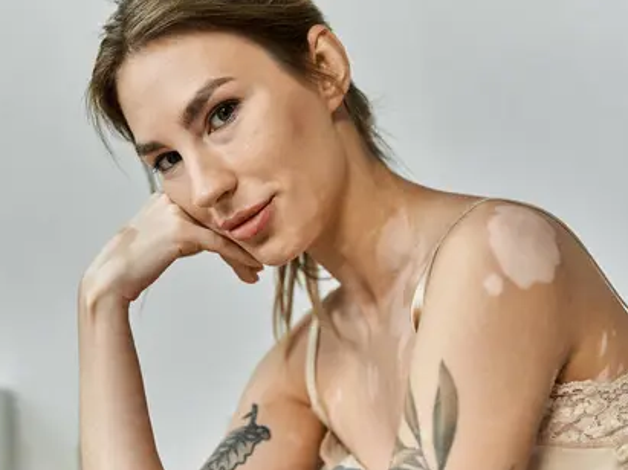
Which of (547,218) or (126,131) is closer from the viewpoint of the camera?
(547,218)

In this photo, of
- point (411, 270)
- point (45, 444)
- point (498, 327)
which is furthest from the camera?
point (45, 444)

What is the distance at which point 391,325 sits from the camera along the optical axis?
3.92 ft

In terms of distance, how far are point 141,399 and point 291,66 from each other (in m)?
0.40

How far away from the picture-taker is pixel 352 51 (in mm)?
2698

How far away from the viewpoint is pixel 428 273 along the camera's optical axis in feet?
3.26

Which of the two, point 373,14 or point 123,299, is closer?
point 123,299

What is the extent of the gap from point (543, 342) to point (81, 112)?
198 centimetres

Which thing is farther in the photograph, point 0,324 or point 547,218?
point 0,324

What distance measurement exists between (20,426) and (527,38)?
1476 millimetres

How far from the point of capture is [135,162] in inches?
107

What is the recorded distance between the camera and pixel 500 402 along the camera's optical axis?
0.89 metres

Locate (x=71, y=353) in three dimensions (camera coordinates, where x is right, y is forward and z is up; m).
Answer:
(-0.56, 2.65, -0.27)

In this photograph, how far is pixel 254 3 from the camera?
44.7 inches

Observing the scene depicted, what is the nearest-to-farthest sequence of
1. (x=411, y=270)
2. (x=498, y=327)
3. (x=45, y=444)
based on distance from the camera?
(x=498, y=327)
(x=411, y=270)
(x=45, y=444)

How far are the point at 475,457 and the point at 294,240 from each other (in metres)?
0.32

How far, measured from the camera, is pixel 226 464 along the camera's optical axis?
4.23ft

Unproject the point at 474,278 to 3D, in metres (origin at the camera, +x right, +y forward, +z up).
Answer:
(0.13, 0.92, -0.04)

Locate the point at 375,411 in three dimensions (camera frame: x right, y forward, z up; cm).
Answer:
(7, 122, -19)

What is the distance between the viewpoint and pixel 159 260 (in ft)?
4.19

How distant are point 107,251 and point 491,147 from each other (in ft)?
4.88

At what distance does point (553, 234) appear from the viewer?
3.24 feet

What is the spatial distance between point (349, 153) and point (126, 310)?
0.32 metres
